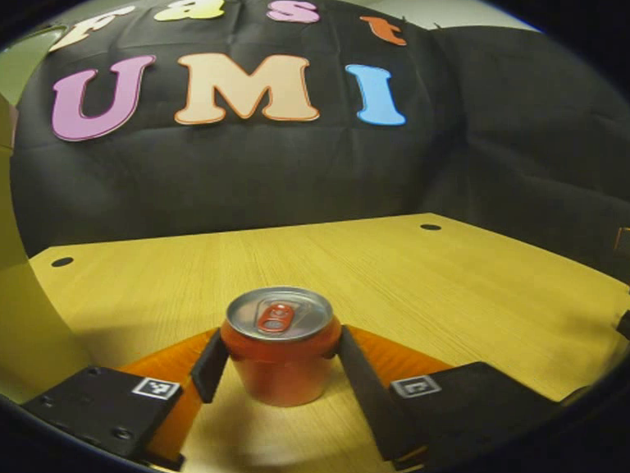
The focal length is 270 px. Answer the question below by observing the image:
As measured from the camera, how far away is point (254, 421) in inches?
4.87

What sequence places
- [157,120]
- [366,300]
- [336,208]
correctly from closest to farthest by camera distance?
1. [366,300]
2. [157,120]
3. [336,208]

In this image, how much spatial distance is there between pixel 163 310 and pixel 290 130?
0.561m

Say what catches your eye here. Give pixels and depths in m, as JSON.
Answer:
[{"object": "wooden table", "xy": [384, 278], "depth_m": 0.345}, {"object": "red pop can", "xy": [280, 343], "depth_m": 0.110}]

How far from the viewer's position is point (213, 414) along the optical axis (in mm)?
124

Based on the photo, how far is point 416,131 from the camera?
2.327 ft

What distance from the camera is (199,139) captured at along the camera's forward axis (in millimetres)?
540

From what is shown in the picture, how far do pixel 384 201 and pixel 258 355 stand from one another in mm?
728

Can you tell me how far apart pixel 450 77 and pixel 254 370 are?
41.22 inches

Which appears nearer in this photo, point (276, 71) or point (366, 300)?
point (366, 300)

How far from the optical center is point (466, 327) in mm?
221

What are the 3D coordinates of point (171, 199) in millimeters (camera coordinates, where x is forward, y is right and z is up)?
(565, -357, 104)

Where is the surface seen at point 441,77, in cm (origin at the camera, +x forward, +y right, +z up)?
(65.6, 46.7, 61.7)

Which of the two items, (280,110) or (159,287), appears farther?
(280,110)

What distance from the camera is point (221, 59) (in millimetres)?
488

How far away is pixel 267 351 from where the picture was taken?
0.360 ft

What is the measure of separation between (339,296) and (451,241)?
34.0cm

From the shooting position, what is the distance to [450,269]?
1.198ft
